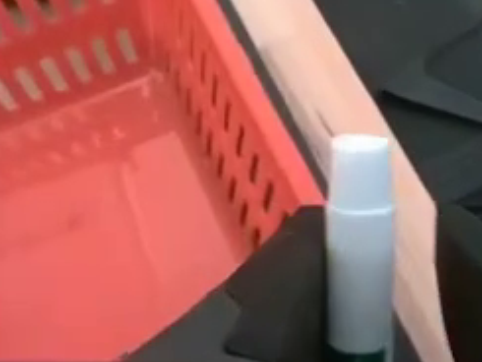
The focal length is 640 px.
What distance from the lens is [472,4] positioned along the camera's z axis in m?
0.600

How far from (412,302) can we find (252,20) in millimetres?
97

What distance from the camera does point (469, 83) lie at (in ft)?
1.865

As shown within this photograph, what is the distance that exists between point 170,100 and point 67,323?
6.4 centimetres

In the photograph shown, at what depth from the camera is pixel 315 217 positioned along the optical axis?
0.101 meters

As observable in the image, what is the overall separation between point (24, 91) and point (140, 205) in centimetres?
4.4

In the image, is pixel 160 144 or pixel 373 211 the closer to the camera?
pixel 373 211

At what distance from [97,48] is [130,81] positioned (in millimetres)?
15

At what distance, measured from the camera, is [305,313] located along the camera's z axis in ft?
0.251

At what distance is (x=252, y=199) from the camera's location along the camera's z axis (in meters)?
0.145

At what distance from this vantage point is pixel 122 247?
171mm

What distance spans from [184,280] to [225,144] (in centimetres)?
3.8

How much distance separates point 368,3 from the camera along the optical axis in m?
0.613

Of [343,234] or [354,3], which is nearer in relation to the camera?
[343,234]

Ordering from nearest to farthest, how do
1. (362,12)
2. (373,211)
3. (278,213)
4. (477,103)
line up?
(373,211) → (278,213) → (477,103) → (362,12)

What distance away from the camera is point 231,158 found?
5.91 inches

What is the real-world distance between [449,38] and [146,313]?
0.508 m

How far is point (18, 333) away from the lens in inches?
6.58

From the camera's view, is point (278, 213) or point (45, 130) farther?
point (45, 130)

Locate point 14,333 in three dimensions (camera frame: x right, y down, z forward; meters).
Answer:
(-0.054, 0.037, 0.167)

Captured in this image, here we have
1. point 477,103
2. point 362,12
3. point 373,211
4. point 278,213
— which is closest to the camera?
point 373,211

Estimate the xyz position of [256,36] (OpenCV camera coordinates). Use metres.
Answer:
(0.005, -0.045, 0.196)

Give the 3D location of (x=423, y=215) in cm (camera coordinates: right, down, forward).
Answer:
(5.0, 0.9, 17.0)
